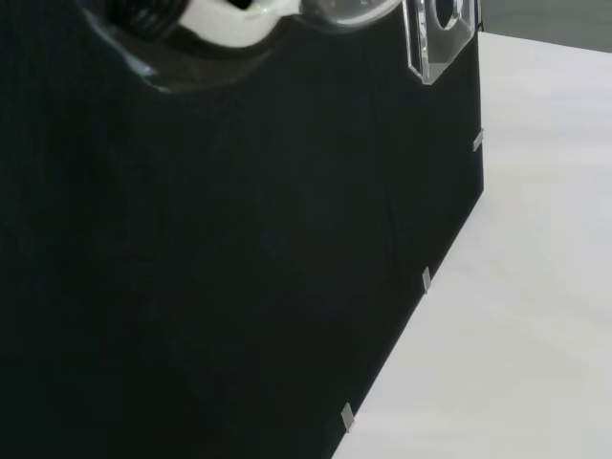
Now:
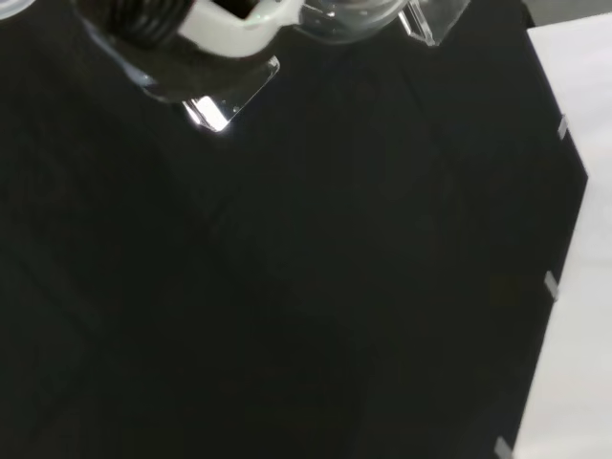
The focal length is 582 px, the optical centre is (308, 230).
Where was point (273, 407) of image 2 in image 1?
[171, 347]
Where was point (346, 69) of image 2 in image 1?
[319, 41]
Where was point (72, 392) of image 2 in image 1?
out of view
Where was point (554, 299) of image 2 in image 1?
[424, 291]
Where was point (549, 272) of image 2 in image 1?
[427, 267]
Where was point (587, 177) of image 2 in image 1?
[482, 190]
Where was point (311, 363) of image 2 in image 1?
[213, 313]
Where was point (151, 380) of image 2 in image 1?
[67, 304]
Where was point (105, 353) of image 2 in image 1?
[30, 271]
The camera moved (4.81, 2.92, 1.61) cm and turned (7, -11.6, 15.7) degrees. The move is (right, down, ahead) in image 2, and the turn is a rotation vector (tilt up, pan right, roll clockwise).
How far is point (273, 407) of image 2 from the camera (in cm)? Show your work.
In image 1: (171, 347)
Lens distortion: small
Corrected for the turn = (171, 347) rotated by (-7, 11.6, -15.7) degrees = (334, 437)
Disparity in x = 334 - 273 = 61 px
Pixels from centre = 334 - 308 = 26 px
Depth = (focal length * move right - pixels from centre * move ahead) / disparity = (582 * 4.81 - 26 * 1.61) / 61 = (2799.42 - 41.86) / 61 = 2757.56 / 61 = 45.2 cm
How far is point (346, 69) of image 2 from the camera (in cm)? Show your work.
In image 1: (319, 41)
Lens distortion: small
Corrected for the turn = (319, 41) rotated by (-7, 11.6, -15.7) degrees = (394, 102)
Disparity in x = 394 - 346 = 48 px
Pixels from centre = 394 - 308 = 86 px
Depth = (focal length * move right - pixels from centre * move ahead) / disparity = (582 * 4.81 - 86 * 1.61) / 48 = (2799.42 - 138.46) / 48 = 2660.96 / 48 = 55.4 cm
